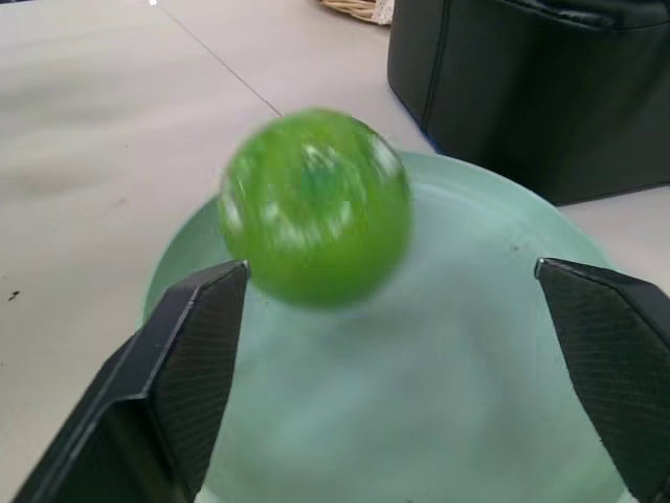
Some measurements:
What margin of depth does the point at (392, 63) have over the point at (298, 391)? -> My estimate is 16.6 cm.
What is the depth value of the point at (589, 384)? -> Depth: 8.2 cm.
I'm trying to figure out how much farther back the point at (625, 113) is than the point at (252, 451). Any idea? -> by 7.5 cm
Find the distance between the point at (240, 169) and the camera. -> 13.4 cm.
